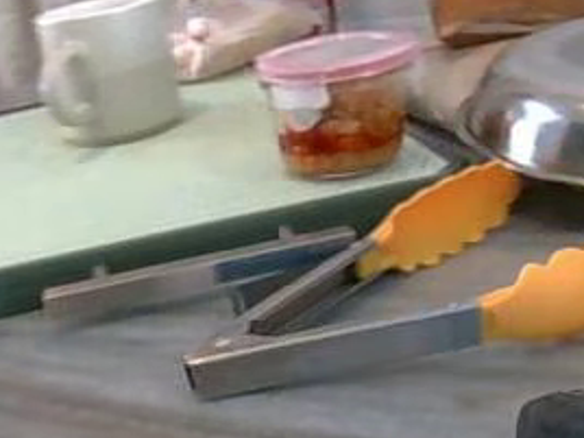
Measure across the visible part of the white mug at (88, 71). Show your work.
Real size: about 8.8 cm
Endpoints: (40, 78), (174, 61)
Size in pixels = sqrt((174 - 40)^2 + (78 - 61)^2) = 135 px
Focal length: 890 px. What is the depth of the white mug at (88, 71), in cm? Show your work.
Depth = focal length * real size / size in pixels = 890 * 8.8 / 135 = 58.0 cm
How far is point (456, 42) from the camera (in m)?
0.553
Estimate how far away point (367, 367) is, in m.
0.311
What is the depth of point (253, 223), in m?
0.415
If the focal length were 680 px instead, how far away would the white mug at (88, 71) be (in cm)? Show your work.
Depth = focal length * real size / size in pixels = 680 * 8.8 / 135 = 44.3 cm
